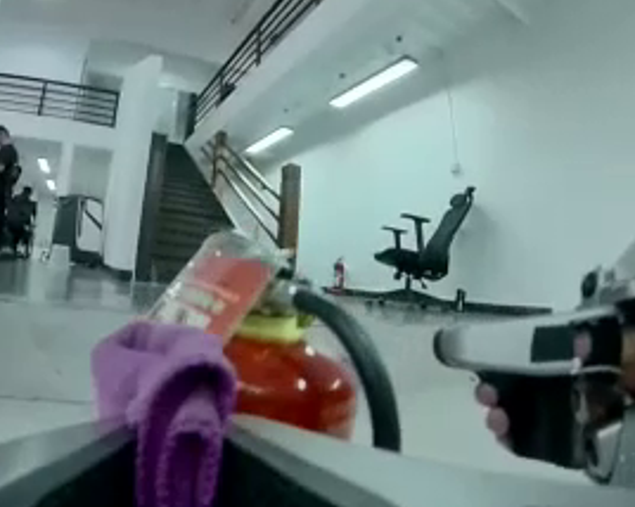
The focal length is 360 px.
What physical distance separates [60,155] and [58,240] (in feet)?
8.290

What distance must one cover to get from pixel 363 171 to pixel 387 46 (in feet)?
4.836

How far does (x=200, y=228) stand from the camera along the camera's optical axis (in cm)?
381.9

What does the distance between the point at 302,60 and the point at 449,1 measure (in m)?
1.486

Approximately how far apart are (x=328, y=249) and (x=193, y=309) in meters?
4.625

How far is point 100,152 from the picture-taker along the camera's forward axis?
561.2 centimetres

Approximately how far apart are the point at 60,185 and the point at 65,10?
3479mm

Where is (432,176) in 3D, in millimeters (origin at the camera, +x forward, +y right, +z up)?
(3728, 1172, 753)

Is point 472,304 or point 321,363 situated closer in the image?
point 321,363

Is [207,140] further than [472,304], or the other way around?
[207,140]

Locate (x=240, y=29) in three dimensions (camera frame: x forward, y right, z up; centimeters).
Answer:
(649.4, -128.6, 457.7)

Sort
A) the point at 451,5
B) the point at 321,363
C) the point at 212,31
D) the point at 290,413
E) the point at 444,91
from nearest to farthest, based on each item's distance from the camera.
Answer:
the point at 290,413, the point at 321,363, the point at 451,5, the point at 444,91, the point at 212,31

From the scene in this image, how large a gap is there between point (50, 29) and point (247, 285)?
7948 mm

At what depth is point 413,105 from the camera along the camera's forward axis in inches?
154.32

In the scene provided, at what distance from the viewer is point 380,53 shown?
3615mm

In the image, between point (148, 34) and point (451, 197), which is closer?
point (451, 197)

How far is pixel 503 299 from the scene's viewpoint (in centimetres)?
309.5

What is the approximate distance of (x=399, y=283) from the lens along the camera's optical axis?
3951 millimetres

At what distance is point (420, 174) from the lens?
3.837m

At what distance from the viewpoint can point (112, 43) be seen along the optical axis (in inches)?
219.42

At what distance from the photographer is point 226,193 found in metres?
5.128

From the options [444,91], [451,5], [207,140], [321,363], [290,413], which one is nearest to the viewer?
[290,413]

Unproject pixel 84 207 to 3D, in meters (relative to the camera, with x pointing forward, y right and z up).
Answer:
(3.970, -3.003, 0.617)
